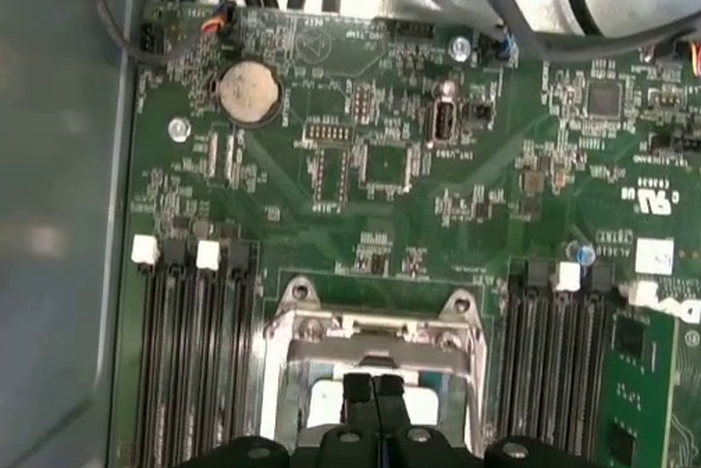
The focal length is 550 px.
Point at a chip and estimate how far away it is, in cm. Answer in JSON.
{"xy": [602, 99], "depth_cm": 19.1}
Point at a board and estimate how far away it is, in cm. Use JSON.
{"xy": [377, 190], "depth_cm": 19.1}
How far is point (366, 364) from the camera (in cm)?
17.5
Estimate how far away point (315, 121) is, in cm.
19.1
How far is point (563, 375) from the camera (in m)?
0.19
